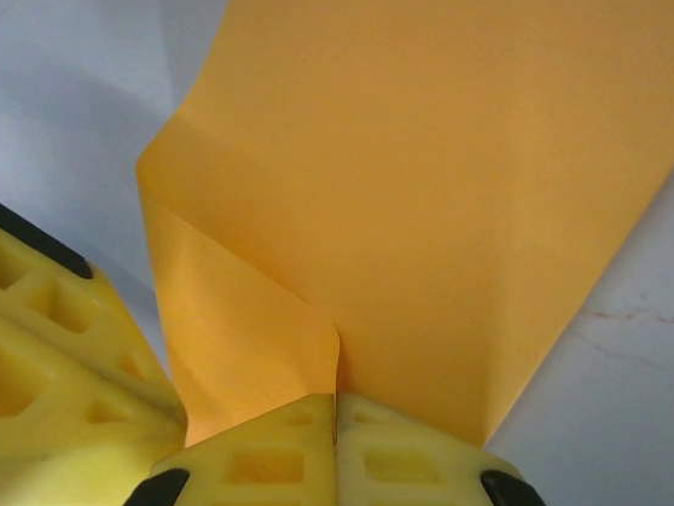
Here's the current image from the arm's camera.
How much depth separates the spot at <233, 12> from the spot at <53, 10>? Don't use digits. -> four centimetres
Camera distance of the spot at <201, 389>? Don't use digits. -> twelve centimetres
Check which of the spot at <466, 399> and the spot at <205, 254> is farther from the camera. -> the spot at <205, 254>
How distant is the spot at <53, 10> from the spot at <440, 378>? Don't use digits. -> sixteen centimetres
i need the depth for the spot at <146, 405>
Don't use digits. -> seven centimetres
Can you tell how far the spot at <440, 378> is from the camera? Don't use digits. -> eight centimetres
